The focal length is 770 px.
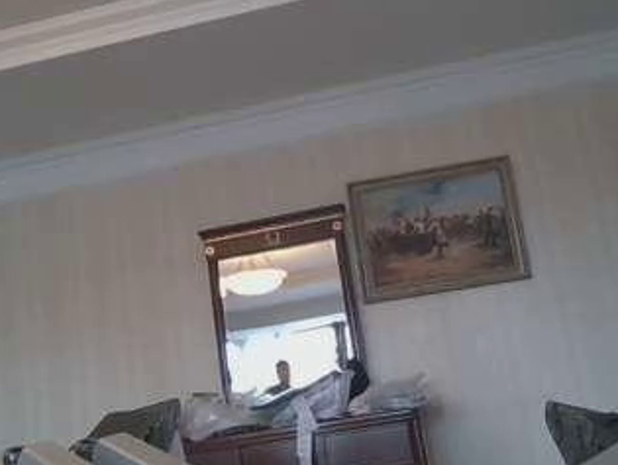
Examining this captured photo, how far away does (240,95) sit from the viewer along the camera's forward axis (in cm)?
389.9

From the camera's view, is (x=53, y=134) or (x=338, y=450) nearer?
(x=338, y=450)

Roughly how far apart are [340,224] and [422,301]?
558mm

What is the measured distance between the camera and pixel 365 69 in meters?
3.823

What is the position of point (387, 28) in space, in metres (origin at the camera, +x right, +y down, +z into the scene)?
(0.352, -0.911, 3.425)

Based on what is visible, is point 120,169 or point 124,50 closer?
point 124,50

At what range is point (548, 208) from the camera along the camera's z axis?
370.3 centimetres

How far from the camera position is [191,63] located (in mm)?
3491

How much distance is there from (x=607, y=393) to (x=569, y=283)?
532 millimetres

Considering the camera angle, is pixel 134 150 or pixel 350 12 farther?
pixel 134 150

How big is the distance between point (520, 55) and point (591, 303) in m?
1.279

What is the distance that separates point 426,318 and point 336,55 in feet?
4.366

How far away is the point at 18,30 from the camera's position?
3.244 meters

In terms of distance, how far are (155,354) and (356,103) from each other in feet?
5.422

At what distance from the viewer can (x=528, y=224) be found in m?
3.706

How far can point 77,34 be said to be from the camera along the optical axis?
126.49 inches

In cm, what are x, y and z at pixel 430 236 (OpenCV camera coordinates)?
(60.3, 2.0, 378.3)

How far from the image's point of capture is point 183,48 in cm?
334.0

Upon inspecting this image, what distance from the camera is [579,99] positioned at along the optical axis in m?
3.778

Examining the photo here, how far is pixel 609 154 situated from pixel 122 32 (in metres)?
2.330

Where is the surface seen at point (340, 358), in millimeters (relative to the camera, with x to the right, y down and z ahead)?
(154, 609, 3712)
